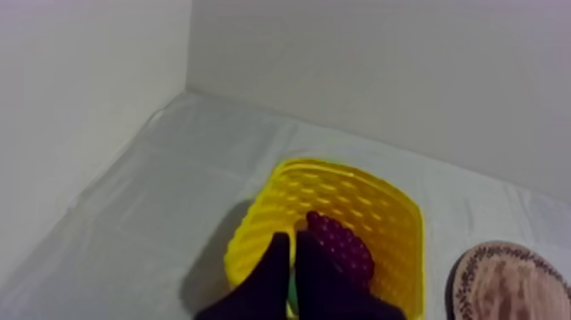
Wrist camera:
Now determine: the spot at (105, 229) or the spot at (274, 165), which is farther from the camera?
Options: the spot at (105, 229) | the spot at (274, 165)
the spot at (274, 165)
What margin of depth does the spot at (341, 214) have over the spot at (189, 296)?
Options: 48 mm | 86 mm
86 mm
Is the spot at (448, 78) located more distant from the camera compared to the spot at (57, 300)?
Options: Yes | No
Yes
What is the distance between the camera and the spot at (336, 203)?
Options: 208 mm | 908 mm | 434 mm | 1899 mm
434 mm
